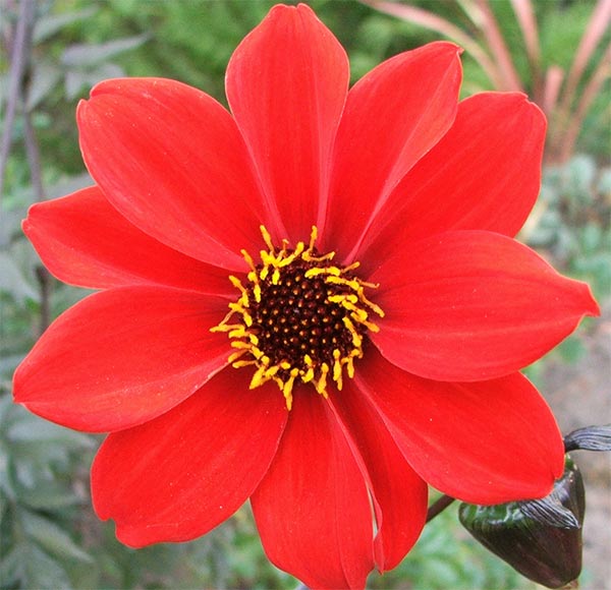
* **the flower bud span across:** 18 mm
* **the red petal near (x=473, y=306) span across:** 25 mm
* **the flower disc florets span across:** 27 mm
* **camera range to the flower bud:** 202 mm
